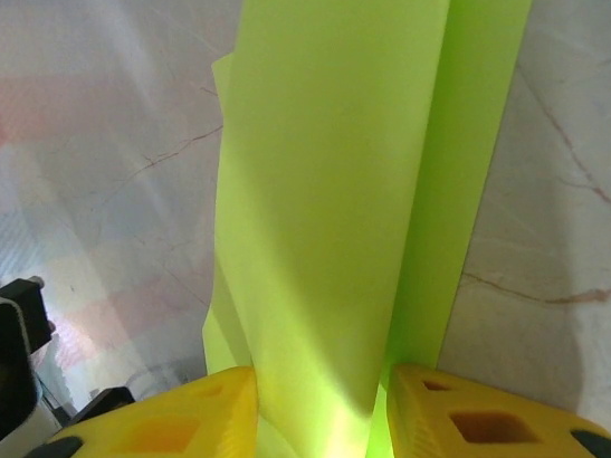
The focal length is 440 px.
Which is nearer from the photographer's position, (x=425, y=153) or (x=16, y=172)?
(x=425, y=153)

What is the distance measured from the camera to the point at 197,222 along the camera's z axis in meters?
0.134

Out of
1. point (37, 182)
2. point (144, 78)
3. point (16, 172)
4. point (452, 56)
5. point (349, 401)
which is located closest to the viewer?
point (452, 56)

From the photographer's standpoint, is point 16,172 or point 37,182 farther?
point 16,172

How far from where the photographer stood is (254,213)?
9.5 cm

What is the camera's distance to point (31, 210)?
28.9 cm

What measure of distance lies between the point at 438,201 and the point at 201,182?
0.075 m

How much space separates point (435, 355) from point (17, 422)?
125 millimetres

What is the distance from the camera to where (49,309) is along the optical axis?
13.72 inches

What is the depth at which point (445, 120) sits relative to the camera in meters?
0.066

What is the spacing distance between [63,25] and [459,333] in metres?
0.172

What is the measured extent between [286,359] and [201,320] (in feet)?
0.214

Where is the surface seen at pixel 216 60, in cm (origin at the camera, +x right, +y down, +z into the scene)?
(-2.1, -4.0, 10.3)

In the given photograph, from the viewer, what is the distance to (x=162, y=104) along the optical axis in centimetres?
12.7

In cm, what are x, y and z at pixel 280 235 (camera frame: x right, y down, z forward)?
(-0.5, 0.1, 9.0)

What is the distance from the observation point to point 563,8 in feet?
0.171

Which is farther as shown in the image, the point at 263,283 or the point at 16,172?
the point at 16,172

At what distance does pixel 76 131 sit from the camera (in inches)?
7.27

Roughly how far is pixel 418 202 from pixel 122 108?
0.115 metres

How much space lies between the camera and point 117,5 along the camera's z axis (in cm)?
12.8

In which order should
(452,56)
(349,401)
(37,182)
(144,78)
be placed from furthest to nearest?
(37,182), (144,78), (349,401), (452,56)

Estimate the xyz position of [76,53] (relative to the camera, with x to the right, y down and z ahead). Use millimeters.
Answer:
(-83, -64, 160)

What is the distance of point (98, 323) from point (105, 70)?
6.23 inches
